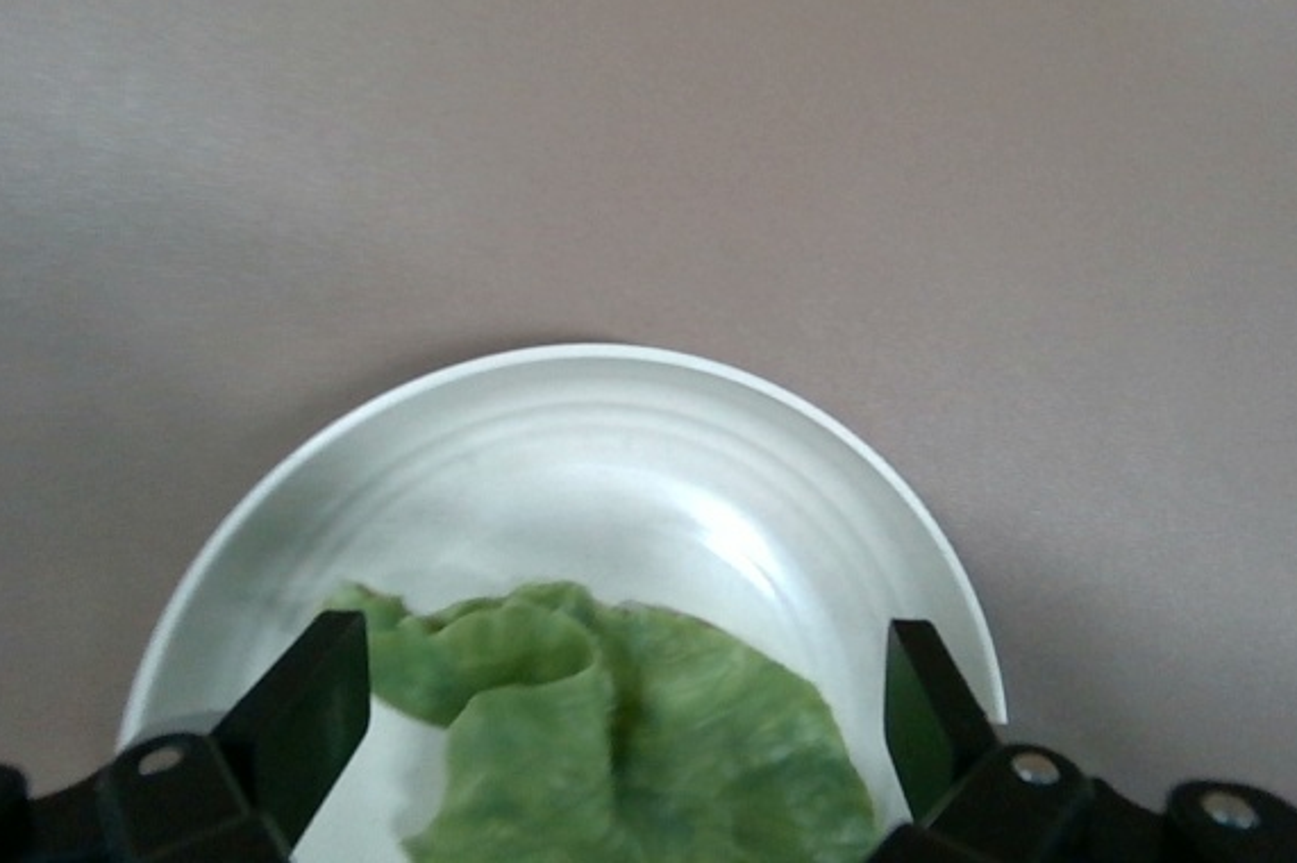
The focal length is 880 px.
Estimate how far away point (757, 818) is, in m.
0.21
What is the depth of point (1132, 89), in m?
0.25
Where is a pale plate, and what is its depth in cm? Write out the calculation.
Pixel: (648, 475)
Opposite edges: (222, 528), (980, 610)
Size in pixels = √((980 − 222)² + (610 − 528)²) = 762 px
True size ≈ 17.5 cm
Distance from the camera = focal length × true size / size in pixels = 880 × 17.5 / 762 = 20.2 cm
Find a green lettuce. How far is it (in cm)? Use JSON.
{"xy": [618, 732], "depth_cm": 20.3}
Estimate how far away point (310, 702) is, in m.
0.13
